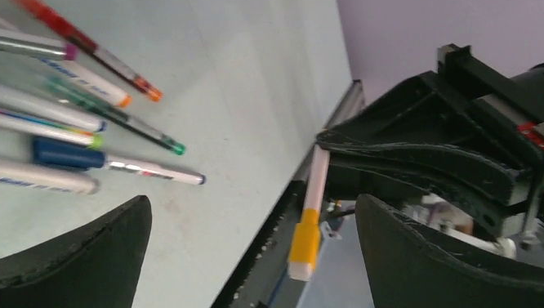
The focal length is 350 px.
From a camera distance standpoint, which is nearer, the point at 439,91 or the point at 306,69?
the point at 439,91

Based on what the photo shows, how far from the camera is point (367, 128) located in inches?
9.17

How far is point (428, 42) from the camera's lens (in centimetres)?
68.9

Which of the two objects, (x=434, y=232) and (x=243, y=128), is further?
(x=243, y=128)

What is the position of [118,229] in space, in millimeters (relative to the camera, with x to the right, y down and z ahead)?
(-49, 24, 110)

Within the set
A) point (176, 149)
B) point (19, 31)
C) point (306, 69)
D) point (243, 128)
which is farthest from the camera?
point (306, 69)

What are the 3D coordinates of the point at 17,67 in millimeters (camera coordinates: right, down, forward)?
(-134, -45, 178)

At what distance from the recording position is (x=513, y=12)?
2.015 feet

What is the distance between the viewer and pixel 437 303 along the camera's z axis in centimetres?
8.1

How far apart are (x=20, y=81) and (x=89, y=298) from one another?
14.5 cm

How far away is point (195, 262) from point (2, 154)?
0.174 meters

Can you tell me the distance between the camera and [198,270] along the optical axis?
302mm

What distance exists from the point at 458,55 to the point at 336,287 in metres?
0.480

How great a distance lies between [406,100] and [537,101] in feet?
0.237

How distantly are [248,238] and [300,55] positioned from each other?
0.279 metres

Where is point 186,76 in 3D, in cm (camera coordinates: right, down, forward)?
(-7.3, -6.6, 29.9)

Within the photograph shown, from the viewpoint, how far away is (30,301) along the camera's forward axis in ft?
0.220

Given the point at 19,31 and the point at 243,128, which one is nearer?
the point at 19,31

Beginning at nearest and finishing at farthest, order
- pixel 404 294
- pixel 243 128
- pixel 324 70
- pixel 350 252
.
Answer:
pixel 404 294 < pixel 243 128 < pixel 324 70 < pixel 350 252

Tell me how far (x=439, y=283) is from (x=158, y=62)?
250 millimetres

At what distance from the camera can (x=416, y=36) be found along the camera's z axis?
0.692 meters

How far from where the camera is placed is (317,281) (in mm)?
526

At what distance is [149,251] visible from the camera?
256 mm
